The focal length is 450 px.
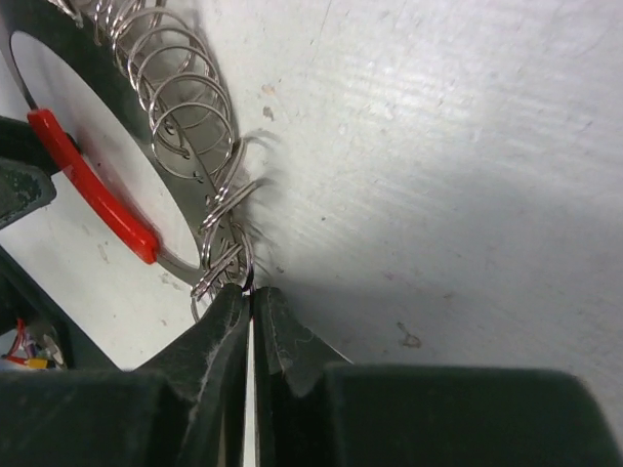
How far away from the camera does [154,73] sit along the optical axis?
0.456 ft

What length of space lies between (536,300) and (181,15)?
115 mm

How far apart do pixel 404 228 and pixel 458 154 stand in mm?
23

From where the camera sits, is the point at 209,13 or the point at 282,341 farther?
the point at 209,13

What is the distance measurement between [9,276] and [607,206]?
42.3 cm

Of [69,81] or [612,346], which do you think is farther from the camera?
[69,81]

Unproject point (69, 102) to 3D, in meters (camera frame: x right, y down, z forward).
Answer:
(-0.105, -0.057, 0.182)

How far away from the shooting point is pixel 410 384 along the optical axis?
0.034 meters

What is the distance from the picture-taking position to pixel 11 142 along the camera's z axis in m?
0.182

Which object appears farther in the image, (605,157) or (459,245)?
(459,245)

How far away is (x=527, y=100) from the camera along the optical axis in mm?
83

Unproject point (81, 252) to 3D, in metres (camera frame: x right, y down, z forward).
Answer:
(-0.135, 0.011, 0.248)

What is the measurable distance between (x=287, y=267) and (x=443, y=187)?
0.059m

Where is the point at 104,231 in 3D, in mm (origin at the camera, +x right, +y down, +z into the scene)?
(-105, -1, 215)

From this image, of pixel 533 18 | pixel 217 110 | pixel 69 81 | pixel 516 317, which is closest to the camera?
pixel 533 18

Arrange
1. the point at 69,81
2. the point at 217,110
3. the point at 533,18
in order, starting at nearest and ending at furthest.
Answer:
the point at 533,18
the point at 217,110
the point at 69,81

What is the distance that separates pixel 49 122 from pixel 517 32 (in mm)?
178

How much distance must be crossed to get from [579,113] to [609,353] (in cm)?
4.8

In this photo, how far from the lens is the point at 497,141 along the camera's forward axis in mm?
88

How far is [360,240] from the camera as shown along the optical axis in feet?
0.388

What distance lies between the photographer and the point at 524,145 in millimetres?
86

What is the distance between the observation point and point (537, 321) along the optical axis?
0.099 meters

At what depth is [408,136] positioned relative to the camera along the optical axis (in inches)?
3.88
